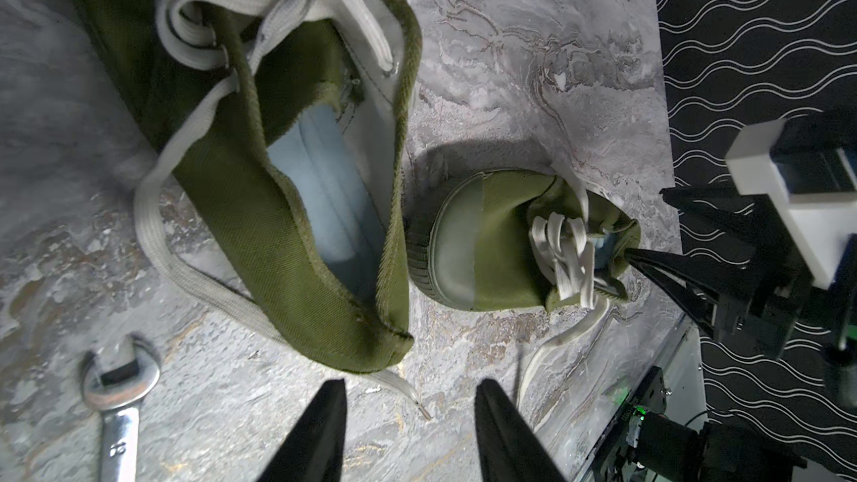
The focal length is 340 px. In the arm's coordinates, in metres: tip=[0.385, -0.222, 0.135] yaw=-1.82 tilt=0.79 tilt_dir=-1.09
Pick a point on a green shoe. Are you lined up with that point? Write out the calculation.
Green shoe: at (257, 40)
Spot straight below the gripper: (313, 328)
Offset right in the picture: about -0.032 m
Offset up in the picture: about 0.104 m
Picture right, in the arm's axes = (cos(yaw), sin(yaw)) = (cos(-1.82), sin(-1.82)) = (-0.247, -0.969)
Picture up, in the arm's axes = (-sin(yaw), cos(yaw)) = (0.969, -0.247)
Move = offset right * picture right + offset up * picture up = -0.032 * (-0.247, -0.969) + 0.104 * (0.969, -0.247) = (0.109, 0.005) m
Target = tip + move = (0.385, -0.222) + (0.109, 0.005) = (0.494, -0.217) m
Length of the move = sqrt(0.109^2 + 0.005^2) = 0.109 m
Lined up (within 0.02 m)? 0.109 >= 0.02, so no
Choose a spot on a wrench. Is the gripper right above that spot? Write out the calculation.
Wrench: at (112, 392)
Spot straight below the gripper: (313, 328)
Offset right in the picture: about -0.073 m
Offset up in the picture: about -0.022 m
Picture right, in the arm's axes = (cos(yaw), sin(yaw)) = (cos(-1.82), sin(-1.82)) = (-0.247, -0.969)
Picture up, in the arm's axes = (-sin(yaw), cos(yaw)) = (0.969, -0.247)
Move = offset right * picture right + offset up * picture up = -0.073 * (-0.247, -0.969) + (-0.022) * (0.969, -0.247) = (-0.003, 0.076) m
Target = tip + move = (0.385, -0.222) + (-0.003, 0.076) = (0.382, -0.146) m
Length of the move = sqrt((-0.003)^2 + 0.076^2) = 0.076 m
Lined up (within 0.02 m)? 0.076 >= 0.02, so no
